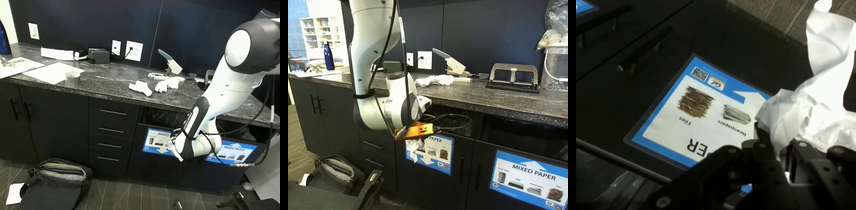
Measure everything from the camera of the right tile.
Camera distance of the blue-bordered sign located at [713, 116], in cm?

32.2 centimetres, roughly.

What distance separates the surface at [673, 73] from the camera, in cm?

About 35.3 centimetres.

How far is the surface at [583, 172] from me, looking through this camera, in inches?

The depth is 12.9 inches.

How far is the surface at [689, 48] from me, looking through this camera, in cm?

The camera is 42.1 centimetres from the surface at [689, 48].

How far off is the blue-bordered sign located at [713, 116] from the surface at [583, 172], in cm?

It's about 20.5 centimetres.

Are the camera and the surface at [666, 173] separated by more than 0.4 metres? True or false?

false

